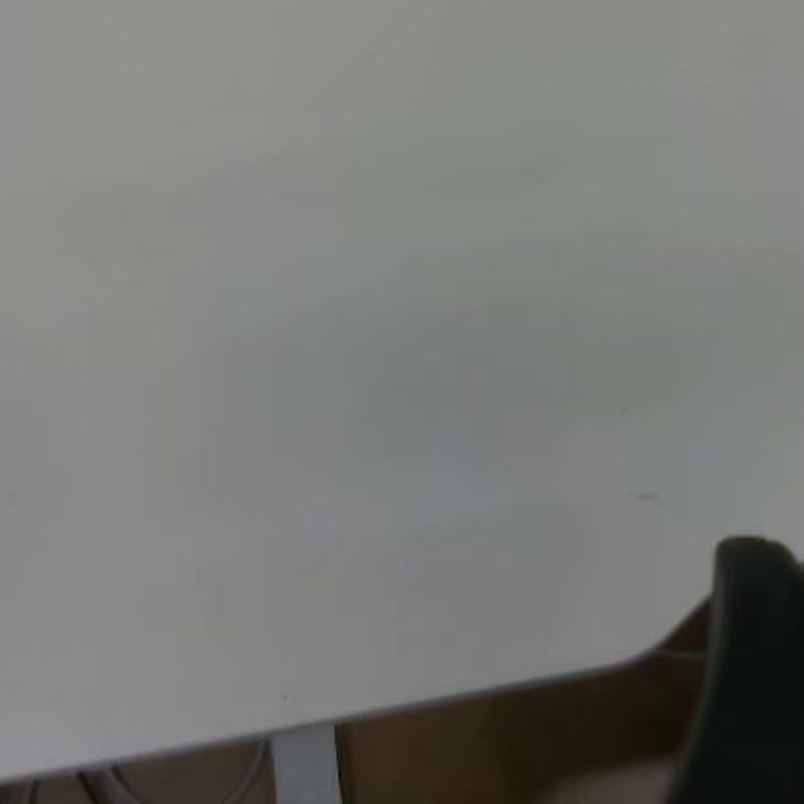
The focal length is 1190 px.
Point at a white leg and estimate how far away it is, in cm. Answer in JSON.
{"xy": [308, 765], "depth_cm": 136.0}
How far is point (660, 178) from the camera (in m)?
0.536
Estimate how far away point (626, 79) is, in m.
0.555
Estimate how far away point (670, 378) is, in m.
0.502
